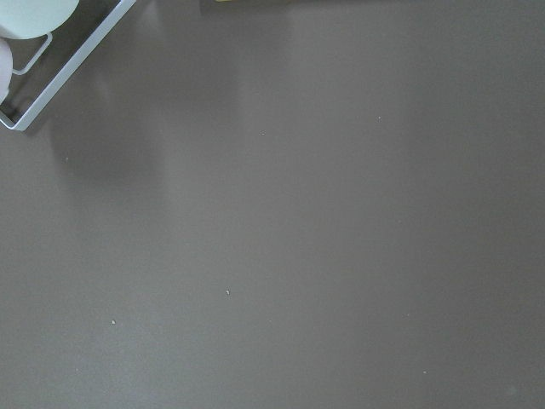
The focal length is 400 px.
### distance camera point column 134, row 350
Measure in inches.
14.4 inches

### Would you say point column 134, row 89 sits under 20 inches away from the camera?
Yes

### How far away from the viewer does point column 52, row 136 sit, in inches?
14.0 inches

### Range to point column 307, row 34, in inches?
13.2 inches

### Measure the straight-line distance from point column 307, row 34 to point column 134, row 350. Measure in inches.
12.7 inches

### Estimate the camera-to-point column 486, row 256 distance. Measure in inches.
13.5 inches

